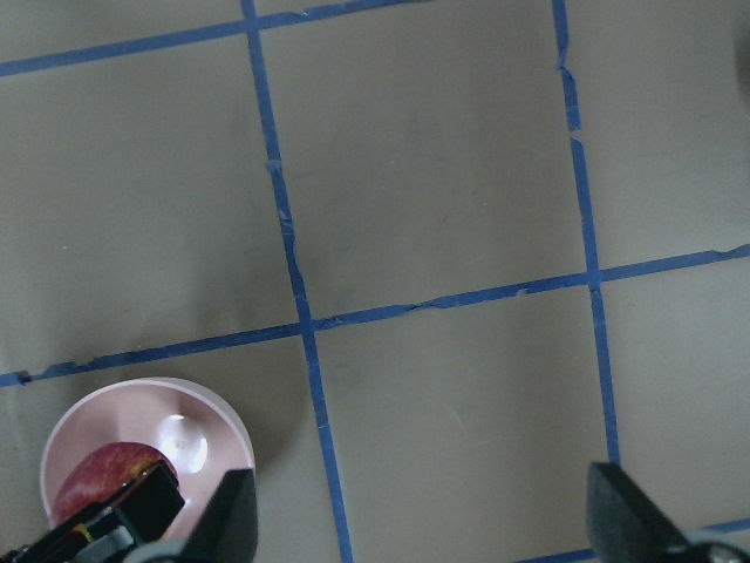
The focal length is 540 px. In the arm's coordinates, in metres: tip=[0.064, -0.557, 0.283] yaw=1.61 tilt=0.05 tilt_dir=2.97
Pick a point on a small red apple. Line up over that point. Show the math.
Small red apple: at (115, 463)
Spot straight below the gripper: (390, 337)
Error right in the picture ≈ -0.189 m
Error up in the picture ≈ -0.070 m
Picture right, in the arm's axes = (cos(yaw), sin(yaw)) = (cos(1.61), sin(1.61)) = (-0.039, 0.999)
Picture up, in the arm's axes = (-sin(yaw), cos(yaw)) = (-0.999, -0.039)
Move = error right · picture right + error up · picture up = -0.189 · (-0.039, 0.999) + (-0.070) · (-0.999, -0.039) = (0.077, -0.186) m
Target = tip + move = (0.064, -0.557) + (0.077, -0.186) = (0.141, -0.743) m
Length of the move = √(0.077² + (-0.186)²) = 0.201 m
Lined up before the move (within 0.02 m)? 0.201 ≥ 0.02, so no
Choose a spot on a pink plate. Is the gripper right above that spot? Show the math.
Pink plate: at (178, 416)
Spot straight below the gripper: (390, 337)
Error right in the picture ≈ -0.174 m
Error up in the picture ≈ -0.061 m
Picture right, in the arm's axes = (cos(yaw), sin(yaw)) = (cos(1.61), sin(1.61)) = (-0.039, 0.999)
Picture up, in the arm's axes = (-sin(yaw), cos(yaw)) = (-0.999, -0.039)
Move = error right · picture right + error up · picture up = -0.174 · (-0.039, 0.999) + (-0.061) · (-0.999, -0.039) = (0.068, -0.171) m
Target = tip + move = (0.064, -0.557) + (0.068, -0.171) = (0.132, -0.728) m
Length of the move = √(0.068² + (-0.171)²) = 0.184 m
Lined up (within 0.02 m)? 0.184 ≥ 0.02, so no
